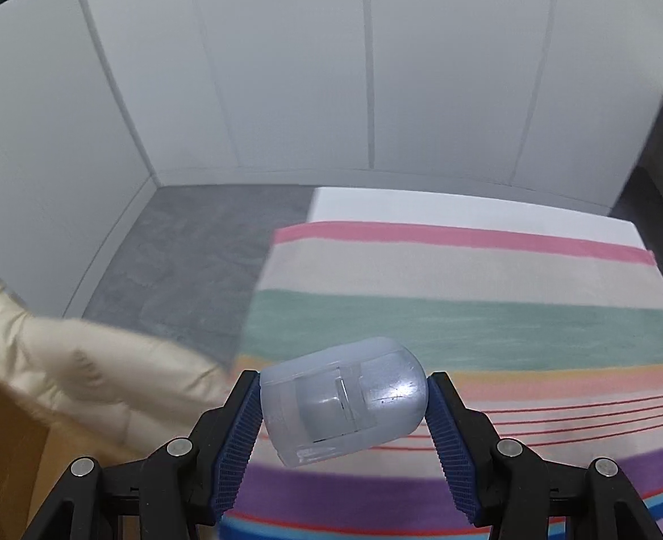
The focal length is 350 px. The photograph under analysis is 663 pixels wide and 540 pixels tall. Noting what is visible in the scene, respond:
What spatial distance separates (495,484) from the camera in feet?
0.202

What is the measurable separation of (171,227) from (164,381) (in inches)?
39.95

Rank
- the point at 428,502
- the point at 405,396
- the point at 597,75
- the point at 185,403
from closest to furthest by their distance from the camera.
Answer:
the point at 405,396
the point at 428,502
the point at 185,403
the point at 597,75

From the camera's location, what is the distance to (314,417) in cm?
10.4

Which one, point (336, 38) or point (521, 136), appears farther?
point (521, 136)

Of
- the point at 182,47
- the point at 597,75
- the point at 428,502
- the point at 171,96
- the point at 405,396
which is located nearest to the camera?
the point at 405,396

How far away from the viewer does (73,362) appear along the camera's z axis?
29.4 cm

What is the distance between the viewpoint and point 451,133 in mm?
946

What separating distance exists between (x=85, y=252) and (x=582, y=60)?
1.629m

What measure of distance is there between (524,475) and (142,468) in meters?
0.086

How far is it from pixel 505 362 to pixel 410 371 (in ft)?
0.890

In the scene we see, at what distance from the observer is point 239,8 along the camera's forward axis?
732 millimetres

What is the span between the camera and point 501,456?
65 mm

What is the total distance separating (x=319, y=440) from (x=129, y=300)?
1.104 m

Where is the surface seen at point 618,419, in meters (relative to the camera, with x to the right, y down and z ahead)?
(0.316, 0.158, 0.260)

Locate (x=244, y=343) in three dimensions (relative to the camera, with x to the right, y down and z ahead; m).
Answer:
(-0.092, 0.077, 0.354)

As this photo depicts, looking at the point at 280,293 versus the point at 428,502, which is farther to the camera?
the point at 280,293

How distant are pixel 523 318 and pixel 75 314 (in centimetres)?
124.1

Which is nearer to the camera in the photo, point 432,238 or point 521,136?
point 432,238

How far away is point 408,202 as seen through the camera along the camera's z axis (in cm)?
47.5

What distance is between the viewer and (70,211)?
0.890 metres

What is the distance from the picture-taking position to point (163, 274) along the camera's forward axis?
3.412ft

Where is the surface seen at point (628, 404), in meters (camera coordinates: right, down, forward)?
(0.337, 0.146, 0.267)
